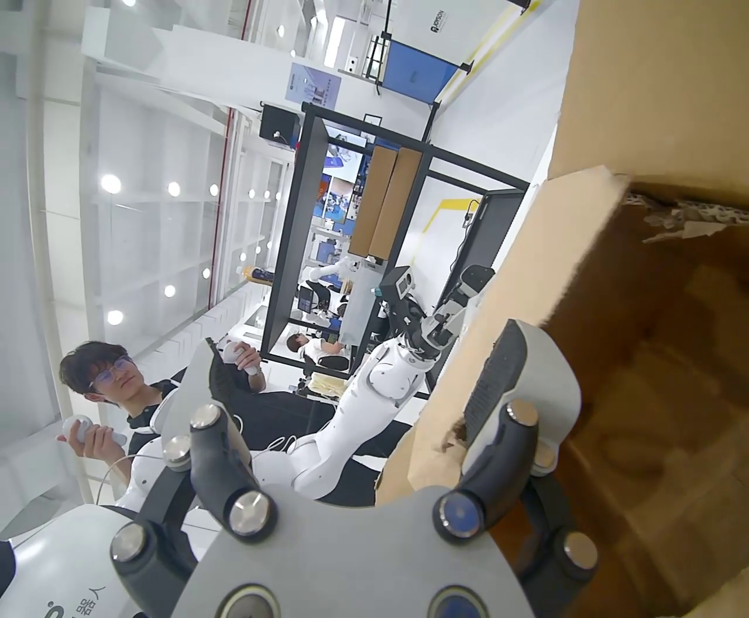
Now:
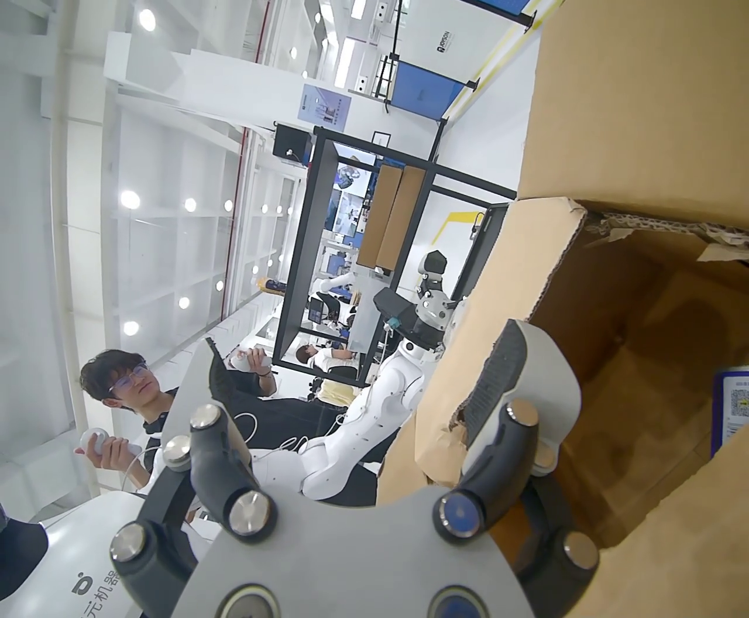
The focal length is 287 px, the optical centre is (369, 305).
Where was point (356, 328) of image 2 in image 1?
[347, 318]
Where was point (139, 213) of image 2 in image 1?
[121, 198]
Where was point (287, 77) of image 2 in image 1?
[274, 55]
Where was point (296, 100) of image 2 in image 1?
[283, 79]
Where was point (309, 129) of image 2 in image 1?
[297, 109]
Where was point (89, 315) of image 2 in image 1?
[71, 305]
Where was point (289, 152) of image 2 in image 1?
[276, 134]
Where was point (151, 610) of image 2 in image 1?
on the gripper
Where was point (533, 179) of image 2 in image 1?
[567, 157]
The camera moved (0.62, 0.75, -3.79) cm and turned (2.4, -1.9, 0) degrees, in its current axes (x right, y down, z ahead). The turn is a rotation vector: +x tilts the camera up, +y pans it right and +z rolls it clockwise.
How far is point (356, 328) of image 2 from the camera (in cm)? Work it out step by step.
Match in image 1: (347, 318)
Lens distortion: small
With the camera's turn undone = (347, 318) rotated by (-2.4, 1.9, 0) degrees = (357, 330)
Shift in y = 330 - 328 = 2 px, too small to triangulate
Estimated depth ≈ 100.0 cm
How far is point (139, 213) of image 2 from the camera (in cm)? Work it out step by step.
Match in image 1: (121, 198)
Lens distortion: too large to triangulate
Estimated depth ≈ 371.7 cm
